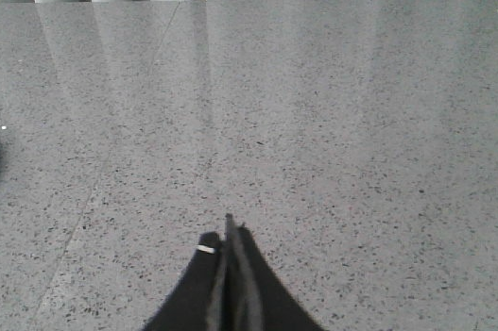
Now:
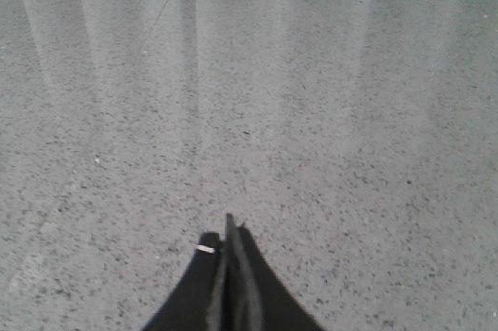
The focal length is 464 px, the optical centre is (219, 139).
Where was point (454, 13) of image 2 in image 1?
[466, 8]
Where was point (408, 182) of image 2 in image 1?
[421, 191]
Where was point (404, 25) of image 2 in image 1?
[416, 23]
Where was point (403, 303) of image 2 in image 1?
[417, 317]
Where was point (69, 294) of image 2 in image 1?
[97, 312]
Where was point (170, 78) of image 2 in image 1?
[184, 88]
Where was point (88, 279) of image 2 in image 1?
[114, 297]
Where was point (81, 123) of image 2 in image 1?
[100, 137]
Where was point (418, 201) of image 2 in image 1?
[430, 211]
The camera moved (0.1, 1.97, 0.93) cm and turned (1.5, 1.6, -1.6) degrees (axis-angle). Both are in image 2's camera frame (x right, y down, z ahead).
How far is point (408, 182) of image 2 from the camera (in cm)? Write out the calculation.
Match in image 1: (421, 191)
Lens distortion: small
Without the rotation = (421, 191) rotated by (-1.5, -1.6, 1.6) degrees = (405, 208)
Shift in y = 208 - 182 = 26 px
Pixels from centre = 208 - 139 = 69 px
Depth = (focal length · move down - pixels from centre · move ahead) / shift = (464 · 1.97 - 69 · 0.93) / 26 = (914.08 - 64.17) / 26 = 849.91 / 26 = 32.7 cm
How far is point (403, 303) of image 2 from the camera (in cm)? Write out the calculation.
Match in image 1: (417, 317)
Lens distortion: small
Without the rotation = (417, 317) rotated by (-1.5, -1.6, 1.6) degrees = (399, 334)
Shift in y = 334 - 303 = 31 px
Pixels from centre = 334 - 139 = 195 px
Depth = (focal length · move down - pixels from centre · move ahead) / shift = (464 · 1.97 - 195 · 0.93) / 31 = (914.08 - 181.35) / 31 = 732.73 / 31 = 23.6 cm
